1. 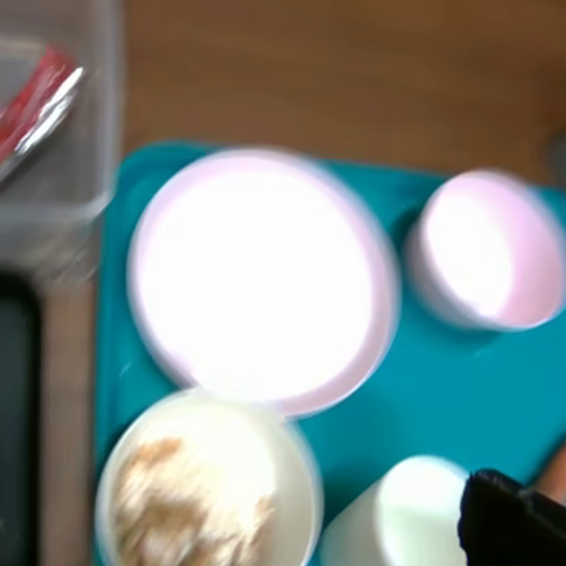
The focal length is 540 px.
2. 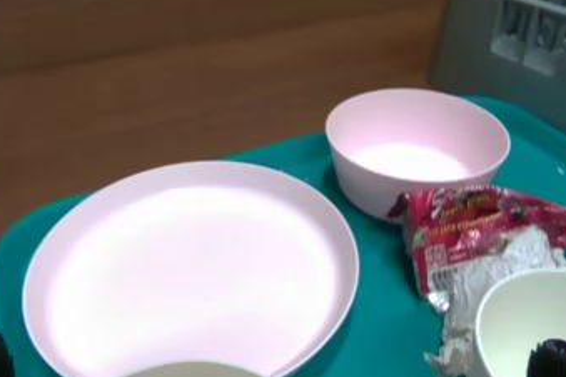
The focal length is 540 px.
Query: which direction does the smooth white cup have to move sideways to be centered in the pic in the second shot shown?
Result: Left.
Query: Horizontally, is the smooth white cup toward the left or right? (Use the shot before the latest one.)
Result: Right.
